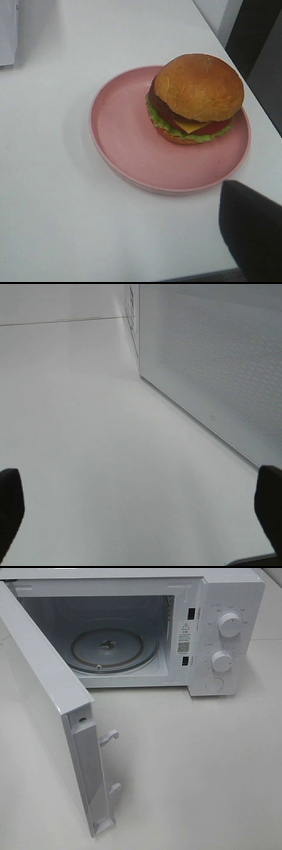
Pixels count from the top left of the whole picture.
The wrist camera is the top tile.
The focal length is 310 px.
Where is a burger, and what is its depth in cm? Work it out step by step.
Location: (196, 97)
Edge pixels: (173, 141), (214, 57)
Apparent size = sqrt((214 - 173)^2 + (141 - 57)^2) = 93 px
Physical size: about 11.4 cm
Depth = focal length * physical size / apparent size = 310 * 11.4 / 93 = 38.0 cm
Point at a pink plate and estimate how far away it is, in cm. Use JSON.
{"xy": [131, 138], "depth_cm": 42.0}
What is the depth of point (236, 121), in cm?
40.8
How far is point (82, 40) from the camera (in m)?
0.565
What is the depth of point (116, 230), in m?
0.347
